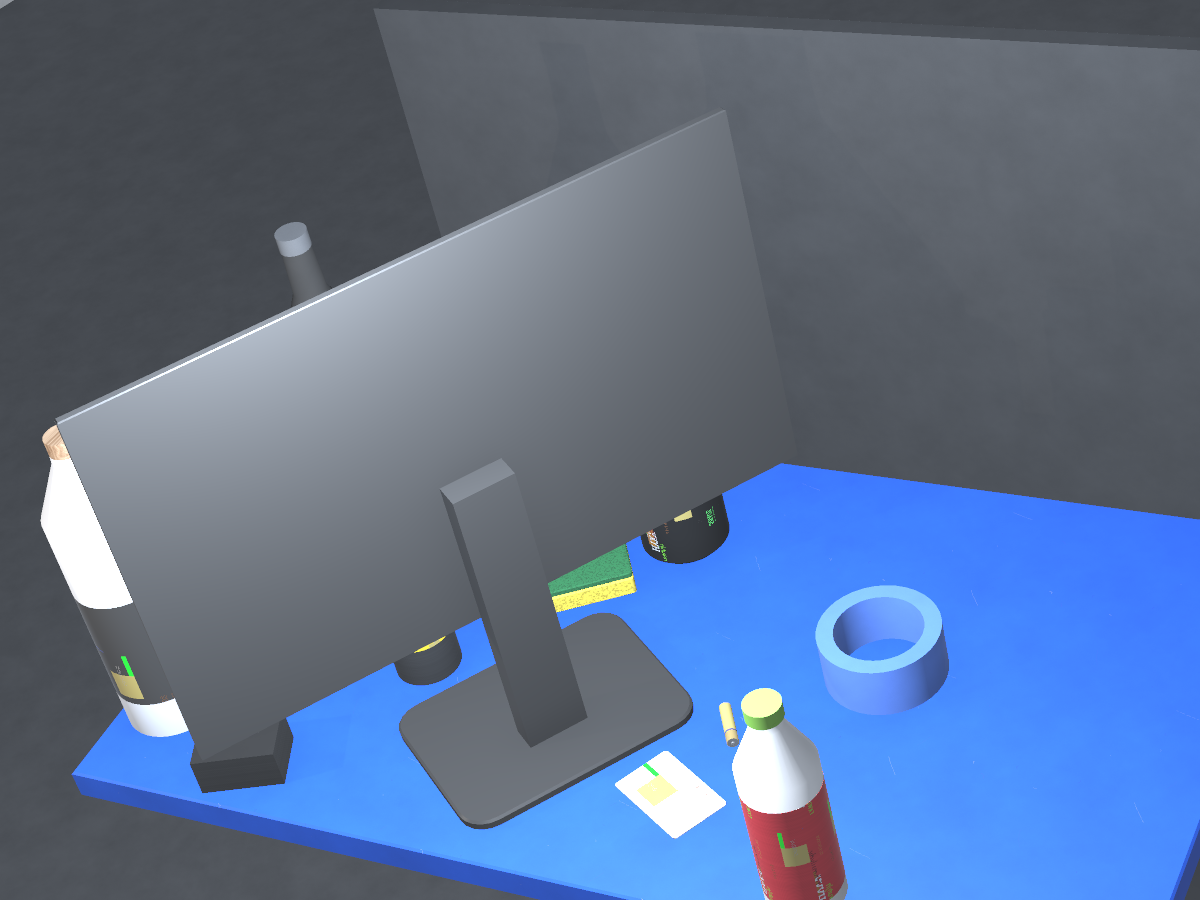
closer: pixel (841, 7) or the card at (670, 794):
the card at (670, 794)
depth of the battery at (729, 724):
7.0 feet
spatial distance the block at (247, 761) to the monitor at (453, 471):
1.2 feet
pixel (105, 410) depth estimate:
6.0 feet
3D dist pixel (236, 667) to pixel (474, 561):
0.7 feet
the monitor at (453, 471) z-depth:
6.6 feet
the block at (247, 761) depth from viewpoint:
7.1 feet
